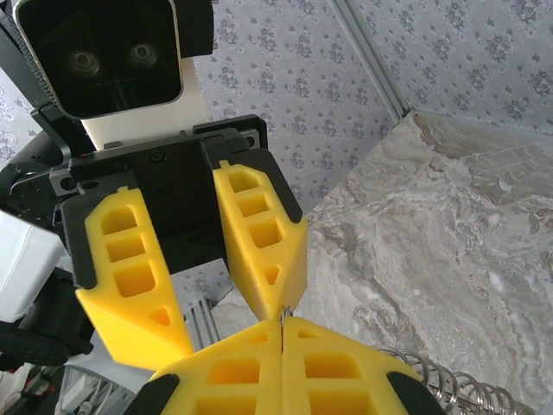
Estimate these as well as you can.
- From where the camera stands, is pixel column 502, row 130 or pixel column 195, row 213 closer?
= pixel column 195, row 213
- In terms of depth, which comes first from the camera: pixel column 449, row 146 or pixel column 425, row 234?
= pixel column 425, row 234
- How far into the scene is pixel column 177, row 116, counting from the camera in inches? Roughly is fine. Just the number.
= 6
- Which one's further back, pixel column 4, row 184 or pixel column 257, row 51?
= pixel column 257, row 51
